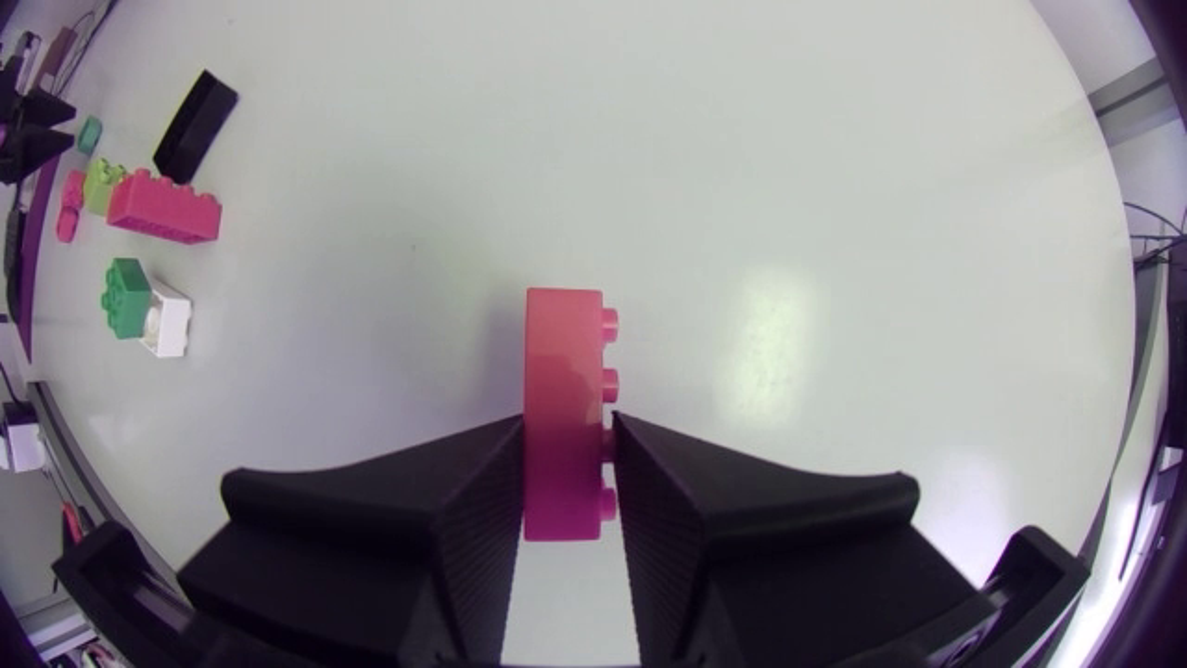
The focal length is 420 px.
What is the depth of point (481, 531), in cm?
7.0
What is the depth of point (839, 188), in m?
0.15
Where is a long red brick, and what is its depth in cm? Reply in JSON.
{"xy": [562, 401], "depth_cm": 11.9}
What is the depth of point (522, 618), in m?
0.14
